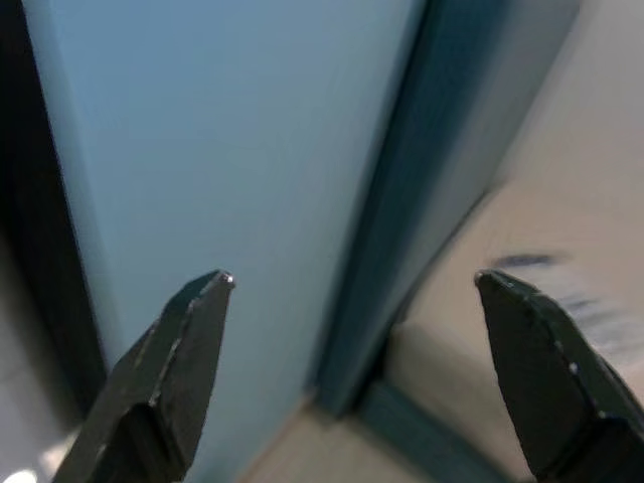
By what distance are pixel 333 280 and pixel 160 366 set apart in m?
0.61

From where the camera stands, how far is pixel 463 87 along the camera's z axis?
1.586 feet

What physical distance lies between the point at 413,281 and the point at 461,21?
0.46 metres

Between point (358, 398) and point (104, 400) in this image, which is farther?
point (358, 398)

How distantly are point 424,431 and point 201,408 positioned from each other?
0.85m

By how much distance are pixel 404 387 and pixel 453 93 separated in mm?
593

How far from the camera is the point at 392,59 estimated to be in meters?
0.45

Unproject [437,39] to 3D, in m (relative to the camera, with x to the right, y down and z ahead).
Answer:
(0.132, -0.237, 0.477)

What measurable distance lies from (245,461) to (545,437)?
0.80 m

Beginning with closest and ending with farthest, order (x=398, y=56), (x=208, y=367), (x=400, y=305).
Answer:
(x=208, y=367) → (x=398, y=56) → (x=400, y=305)

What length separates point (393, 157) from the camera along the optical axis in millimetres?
568

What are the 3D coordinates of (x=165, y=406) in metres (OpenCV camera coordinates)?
(-0.027, 0.028, 0.069)

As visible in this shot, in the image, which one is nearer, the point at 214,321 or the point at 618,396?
the point at 618,396

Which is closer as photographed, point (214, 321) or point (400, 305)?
point (214, 321)

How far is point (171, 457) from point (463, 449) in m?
0.86

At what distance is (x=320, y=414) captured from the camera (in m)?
0.94

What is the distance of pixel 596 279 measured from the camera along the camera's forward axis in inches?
36.80

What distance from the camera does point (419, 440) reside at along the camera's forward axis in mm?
840

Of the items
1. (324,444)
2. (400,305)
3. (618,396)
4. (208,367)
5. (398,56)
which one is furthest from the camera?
(324,444)

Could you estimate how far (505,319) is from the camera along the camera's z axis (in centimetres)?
9.6

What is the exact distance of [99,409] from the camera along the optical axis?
2.61 inches

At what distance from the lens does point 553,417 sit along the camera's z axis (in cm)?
7.6

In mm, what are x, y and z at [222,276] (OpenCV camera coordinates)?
(-26, 9, 104)
